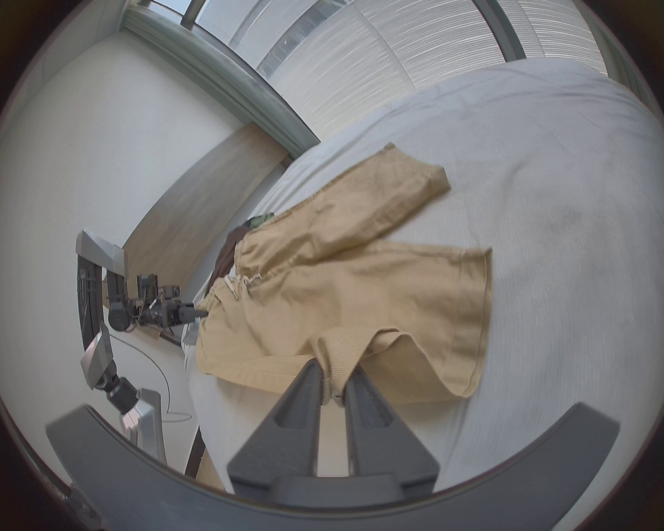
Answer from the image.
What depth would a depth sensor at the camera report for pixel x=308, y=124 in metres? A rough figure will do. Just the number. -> 1.09
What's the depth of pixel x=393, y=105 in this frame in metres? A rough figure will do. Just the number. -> 0.61
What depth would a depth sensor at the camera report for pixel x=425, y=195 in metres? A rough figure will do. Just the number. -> 0.18
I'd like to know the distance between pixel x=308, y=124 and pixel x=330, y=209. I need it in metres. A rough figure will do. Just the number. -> 1.21
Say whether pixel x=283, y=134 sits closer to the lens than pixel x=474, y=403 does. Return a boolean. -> false
